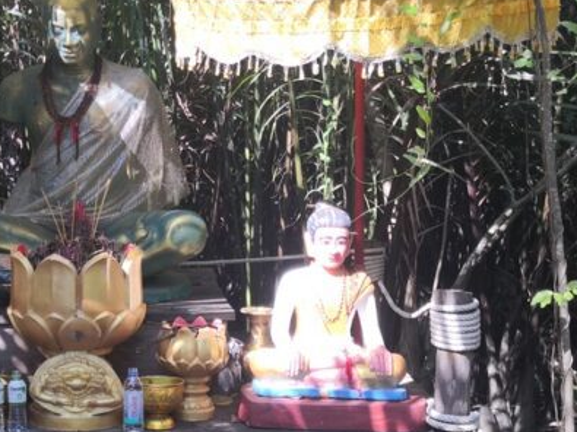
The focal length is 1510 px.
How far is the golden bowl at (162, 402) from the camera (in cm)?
507.4
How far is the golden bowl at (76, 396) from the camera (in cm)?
507.8
